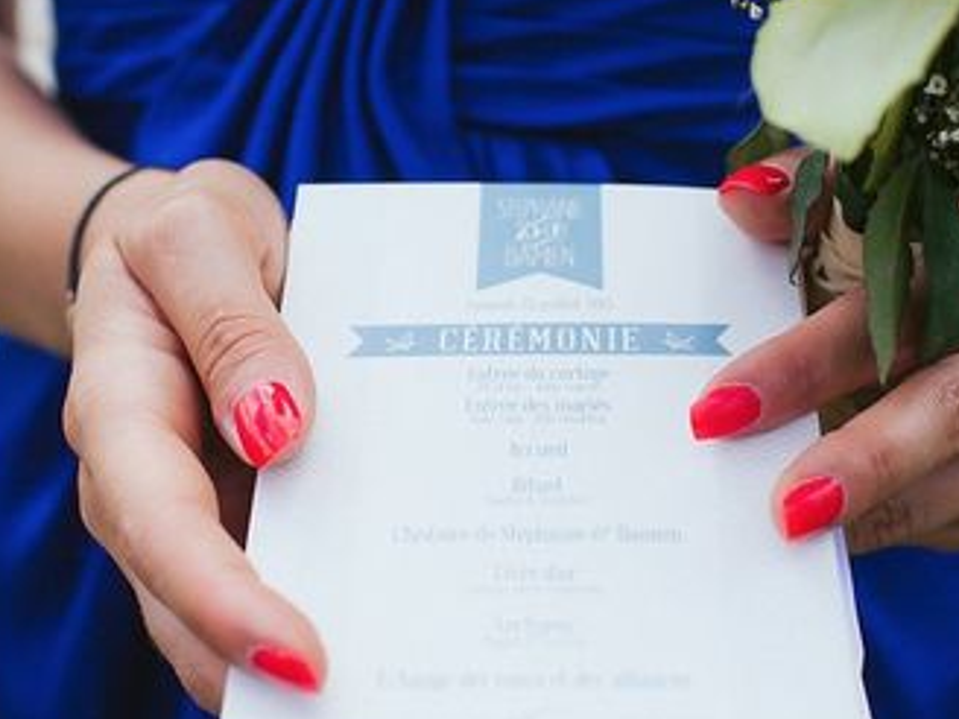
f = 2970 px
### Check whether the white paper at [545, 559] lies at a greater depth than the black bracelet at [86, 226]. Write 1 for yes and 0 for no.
0

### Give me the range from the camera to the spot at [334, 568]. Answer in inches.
Around 30.8in

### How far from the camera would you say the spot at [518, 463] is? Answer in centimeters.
Around 79.5cm

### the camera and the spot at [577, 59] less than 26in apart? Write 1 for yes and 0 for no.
0

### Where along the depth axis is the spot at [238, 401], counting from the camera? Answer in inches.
Around 31.4in

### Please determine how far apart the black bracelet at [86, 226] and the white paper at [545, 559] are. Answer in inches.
Around 9.4in

